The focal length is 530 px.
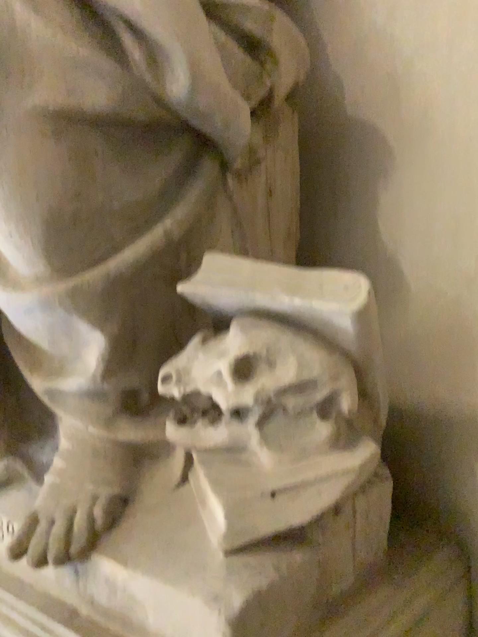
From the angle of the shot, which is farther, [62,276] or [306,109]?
[306,109]

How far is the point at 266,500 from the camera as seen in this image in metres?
0.95

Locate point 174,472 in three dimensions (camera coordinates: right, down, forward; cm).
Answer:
(-15, 35, 118)

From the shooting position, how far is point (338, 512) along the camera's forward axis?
3.64 feet

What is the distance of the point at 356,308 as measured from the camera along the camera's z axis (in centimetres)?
94

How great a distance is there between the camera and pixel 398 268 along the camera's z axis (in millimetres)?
1599

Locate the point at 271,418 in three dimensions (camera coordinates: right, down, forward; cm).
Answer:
(6, 19, 102)

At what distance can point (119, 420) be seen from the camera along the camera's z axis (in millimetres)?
1223

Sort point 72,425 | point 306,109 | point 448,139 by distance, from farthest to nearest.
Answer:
point 306,109
point 448,139
point 72,425

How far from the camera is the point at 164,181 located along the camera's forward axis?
3.98 ft

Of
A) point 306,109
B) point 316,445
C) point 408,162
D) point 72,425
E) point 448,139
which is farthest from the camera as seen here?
point 306,109

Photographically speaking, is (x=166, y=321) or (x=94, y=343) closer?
(x=94, y=343)

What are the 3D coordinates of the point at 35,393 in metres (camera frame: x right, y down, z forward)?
(-0.52, 0.20, 1.36)

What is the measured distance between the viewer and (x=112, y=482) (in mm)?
1161

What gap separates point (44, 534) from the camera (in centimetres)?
106

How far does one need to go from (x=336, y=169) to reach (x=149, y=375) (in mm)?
1018

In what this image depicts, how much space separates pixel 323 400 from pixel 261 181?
74 cm

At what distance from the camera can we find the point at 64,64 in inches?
39.0

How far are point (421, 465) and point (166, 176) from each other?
106 centimetres

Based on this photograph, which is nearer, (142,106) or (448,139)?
(142,106)

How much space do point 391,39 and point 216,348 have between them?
1.19 metres

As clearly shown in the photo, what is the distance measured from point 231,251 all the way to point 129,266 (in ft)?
1.24

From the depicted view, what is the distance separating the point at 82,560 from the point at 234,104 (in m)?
1.02
